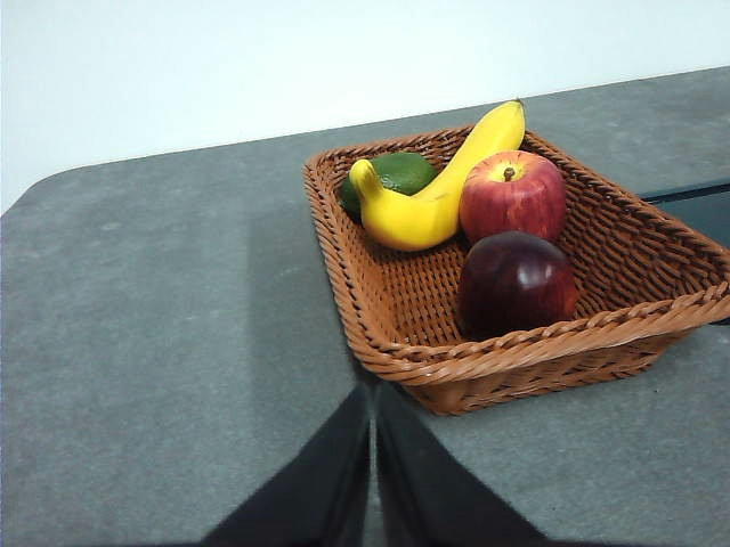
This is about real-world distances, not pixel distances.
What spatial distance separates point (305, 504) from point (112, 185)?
0.624m

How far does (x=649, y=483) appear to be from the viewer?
0.226 m

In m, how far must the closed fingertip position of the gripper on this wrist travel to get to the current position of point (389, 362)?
0.094

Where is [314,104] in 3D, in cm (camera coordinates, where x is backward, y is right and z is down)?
(-70.1, -8.0, -23.0)

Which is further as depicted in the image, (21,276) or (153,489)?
(21,276)

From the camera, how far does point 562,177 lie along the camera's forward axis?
0.373 metres

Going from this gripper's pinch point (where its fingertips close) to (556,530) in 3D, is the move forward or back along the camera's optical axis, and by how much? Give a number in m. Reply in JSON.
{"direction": "forward", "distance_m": 0.090}

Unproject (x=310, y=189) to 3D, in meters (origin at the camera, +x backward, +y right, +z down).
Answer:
(-0.382, -0.046, -0.062)

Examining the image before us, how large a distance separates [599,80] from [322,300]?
62.5 centimetres

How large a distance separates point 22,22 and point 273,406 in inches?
22.80

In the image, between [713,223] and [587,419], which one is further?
[713,223]

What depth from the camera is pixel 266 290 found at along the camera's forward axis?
386 mm

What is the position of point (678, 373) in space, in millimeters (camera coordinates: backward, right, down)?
(-279, 163, 53)

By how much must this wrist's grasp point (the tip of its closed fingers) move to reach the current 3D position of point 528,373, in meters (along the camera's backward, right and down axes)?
(-0.121, 0.072, 0.017)

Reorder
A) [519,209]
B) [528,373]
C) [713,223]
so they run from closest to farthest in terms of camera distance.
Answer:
[528,373] < [519,209] < [713,223]

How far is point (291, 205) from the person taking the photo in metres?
0.512

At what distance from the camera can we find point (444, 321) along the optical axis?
322 millimetres

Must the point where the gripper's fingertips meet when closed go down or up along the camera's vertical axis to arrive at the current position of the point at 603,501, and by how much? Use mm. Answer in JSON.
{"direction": "down", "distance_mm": 67}

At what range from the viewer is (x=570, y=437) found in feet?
0.822

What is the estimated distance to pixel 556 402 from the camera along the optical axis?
0.270m

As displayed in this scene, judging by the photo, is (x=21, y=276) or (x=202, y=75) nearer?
(x=21, y=276)

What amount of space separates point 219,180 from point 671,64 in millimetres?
682

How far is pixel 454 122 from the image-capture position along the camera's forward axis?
0.693 meters

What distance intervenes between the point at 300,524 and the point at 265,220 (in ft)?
1.437

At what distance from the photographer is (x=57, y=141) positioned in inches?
25.95

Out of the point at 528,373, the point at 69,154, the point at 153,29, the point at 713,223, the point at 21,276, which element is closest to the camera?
the point at 528,373

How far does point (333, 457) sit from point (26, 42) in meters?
0.708
